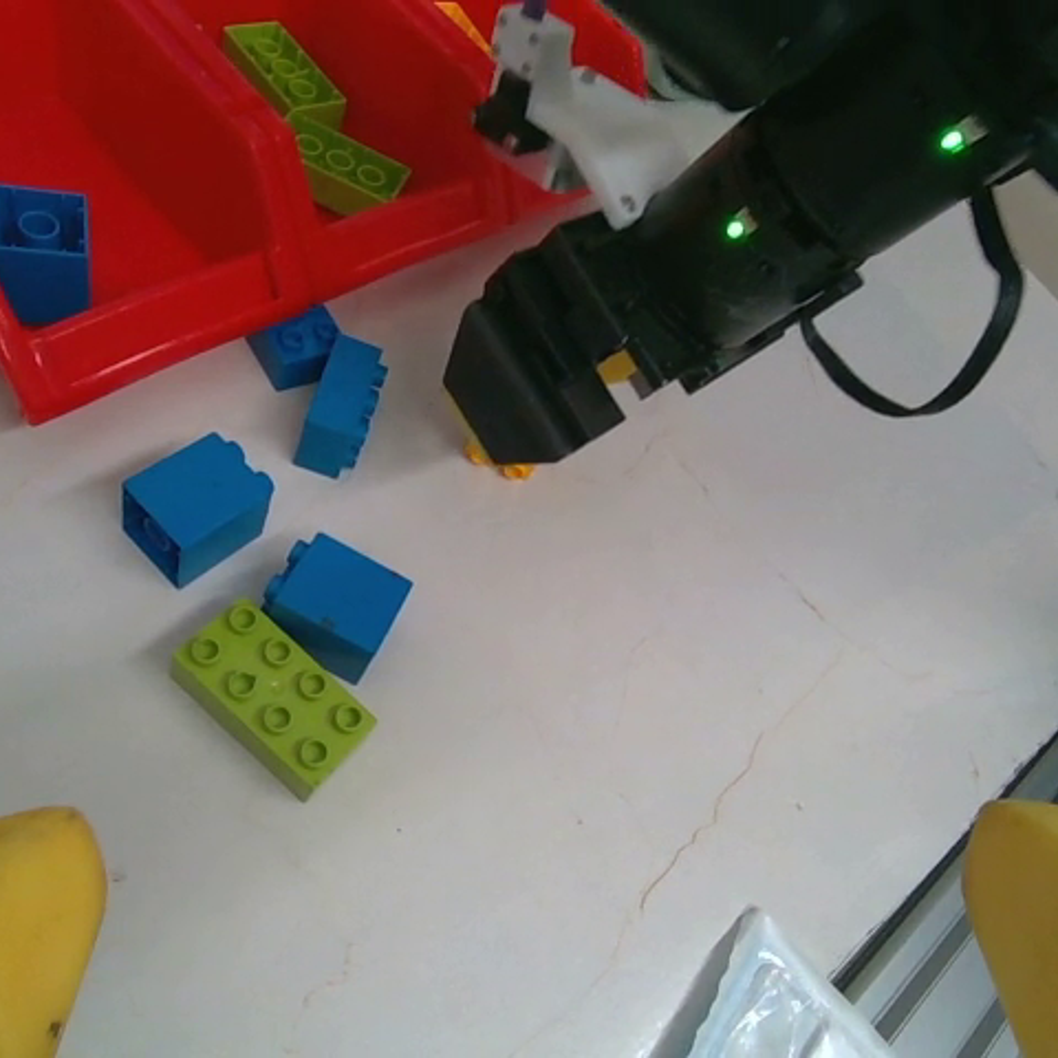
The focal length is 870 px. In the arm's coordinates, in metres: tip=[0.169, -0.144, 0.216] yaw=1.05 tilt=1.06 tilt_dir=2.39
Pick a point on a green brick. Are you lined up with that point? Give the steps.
Green brick: at (243, 671)
Spot straight below the gripper: (275, 995)
Gap right in the picture ≈ -0.025 m
Gap up in the picture ≈ 0.090 m
Picture right, in the arm's axes = (cos(yaw), sin(yaw)) = (cos(1.05), sin(1.05)) = (0.498, 0.867)
Picture up, in the arm's axes = (-sin(yaw), cos(yaw)) = (-0.867, 0.498)
Move = gap right × picture right + gap up × picture up = -0.025 × (0.498, 0.867) + 0.090 × (-0.867, 0.498) = (-0.090, 0.023) m
New position = tip + move = (0.169, -0.144) + (-0.090, 0.023) = (0.079, -0.121) m
Distance to move = √((-0.090)² + 0.023²) = 0.093 m
Lined up (within 0.02 m)? 0.093 ≥ 0.02, so no
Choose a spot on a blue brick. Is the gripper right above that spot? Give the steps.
Blue brick: at (195, 508)
Spot straight below the gripper: (275, 995)
Gap right in the picture ≈ -0.051 m
Gap up in the picture ≈ 0.140 m
Picture right, in the arm's axes = (cos(yaw), sin(yaw)) = (cos(1.05), sin(1.05)) = (0.498, 0.867)
Picture up, in the arm's axes = (-sin(yaw), cos(yaw)) = (-0.867, 0.498)
Move = gap right × picture right + gap up × picture up = -0.051 × (0.498, 0.867) + 0.140 × (-0.867, 0.498) = (-0.147, 0.026) m
New position = tip + move = (0.169, -0.144) + (-0.147, 0.026) = (0.022, -0.118) m
Distance to move = √((-0.147)² + 0.026²) = 0.149 m
Lined up (within 0.02 m)? 0.149 ≥ 0.02, so no
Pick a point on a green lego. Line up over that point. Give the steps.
Green lego: at (351, 177)
Spot straight below the gripper: (275, 995)
Gap right in the picture ≈ -0.017 m (measured in the arm's xy plane; from this camera angle, the point appears right of the landing spot)
Gap up in the picture ≈ 0.344 m
Picture right, in the arm's axes = (cos(yaw), sin(yaw)) = (cos(1.05), sin(1.05)) = (0.498, 0.867)
Picture up, in the arm's axes = (-sin(yaw), cos(yaw)) = (-0.867, 0.498)
Move = gap right × picture right + gap up × picture up = -0.017 × (0.498, 0.867) + 0.344 × (-0.867, 0.498) = (-0.307, 0.157) m
New position = tip + move = (0.169, -0.144) + (-0.307, 0.157) = (-0.138, 0.013) m
Distance to move = √((-0.307)² + 0.157²) = 0.345 m
Already lined up (within 0.02 m)? 0.345 ≥ 0.02, so no
